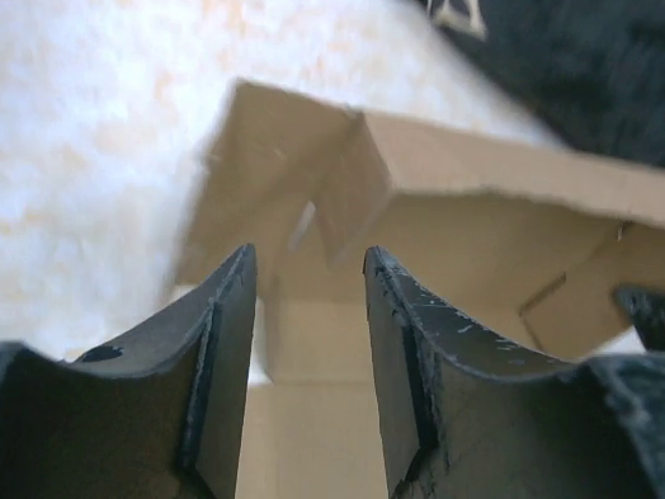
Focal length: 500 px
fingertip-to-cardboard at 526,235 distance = 24.8 cm
